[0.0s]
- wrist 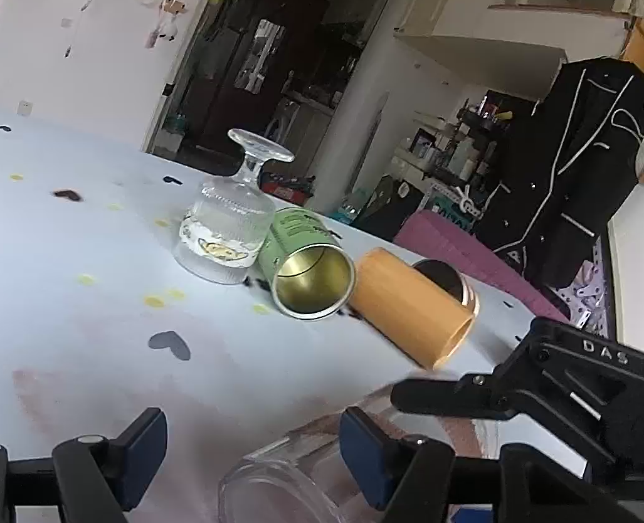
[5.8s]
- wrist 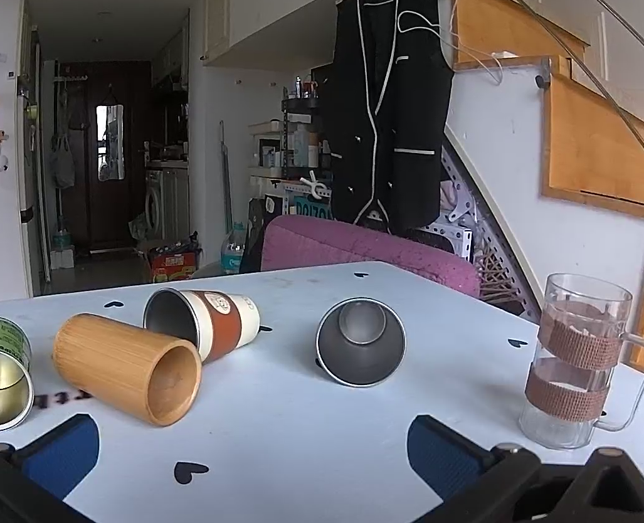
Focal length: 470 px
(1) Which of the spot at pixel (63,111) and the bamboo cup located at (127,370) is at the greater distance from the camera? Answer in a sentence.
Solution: Of the spot at pixel (63,111) and the bamboo cup located at (127,370), the camera is farther from the spot at pixel (63,111).
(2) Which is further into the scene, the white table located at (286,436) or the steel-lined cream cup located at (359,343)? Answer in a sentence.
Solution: Given the white table located at (286,436) and the steel-lined cream cup located at (359,343), the farther one from the lens is the steel-lined cream cup.
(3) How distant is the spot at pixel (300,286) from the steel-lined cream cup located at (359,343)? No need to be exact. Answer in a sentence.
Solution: The spot at pixel (300,286) lies at a distance from the steel-lined cream cup located at (359,343) of about 0.3 meters.
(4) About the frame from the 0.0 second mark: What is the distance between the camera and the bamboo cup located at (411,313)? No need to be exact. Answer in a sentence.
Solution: The estimated depth of the bamboo cup located at (411,313) from the camera is 0.4 meters.
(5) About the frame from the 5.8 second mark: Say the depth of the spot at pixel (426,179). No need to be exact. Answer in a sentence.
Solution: The depth of the spot at pixel (426,179) is 1.0 meters.
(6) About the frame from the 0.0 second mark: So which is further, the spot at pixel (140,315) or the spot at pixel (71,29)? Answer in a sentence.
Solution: Out of the spot at pixel (140,315) and the spot at pixel (71,29), the one further from the camera is the spot at pixel (71,29).
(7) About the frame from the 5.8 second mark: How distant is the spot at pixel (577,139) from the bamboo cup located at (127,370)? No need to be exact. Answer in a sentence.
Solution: Going straight from the bamboo cup located at (127,370) to the spot at pixel (577,139) covers 0.9 meters.
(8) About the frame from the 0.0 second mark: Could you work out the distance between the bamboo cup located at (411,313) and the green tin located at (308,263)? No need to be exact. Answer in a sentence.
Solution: The green tin located at (308,263) lies at a distance from the bamboo cup located at (411,313) of about 0.1 meters.
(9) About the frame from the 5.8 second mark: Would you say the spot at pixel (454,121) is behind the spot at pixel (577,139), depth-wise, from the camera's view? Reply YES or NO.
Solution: YES
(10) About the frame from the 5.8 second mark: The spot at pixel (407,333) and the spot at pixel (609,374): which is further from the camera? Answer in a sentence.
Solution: Between the spot at pixel (407,333) and the spot at pixel (609,374), the more distant from the lens is the spot at pixel (407,333).
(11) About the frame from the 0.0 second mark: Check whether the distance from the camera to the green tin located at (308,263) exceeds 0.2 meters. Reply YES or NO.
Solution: YES
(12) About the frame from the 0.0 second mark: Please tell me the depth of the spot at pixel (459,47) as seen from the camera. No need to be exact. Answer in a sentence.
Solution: Relative to the camera, the spot at pixel (459,47) sits at a depth of 1.9 meters.
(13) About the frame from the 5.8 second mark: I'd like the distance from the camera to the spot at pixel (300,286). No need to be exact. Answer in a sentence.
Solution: The z-distance from the camera to the spot at pixel (300,286) is 0.7 meters.
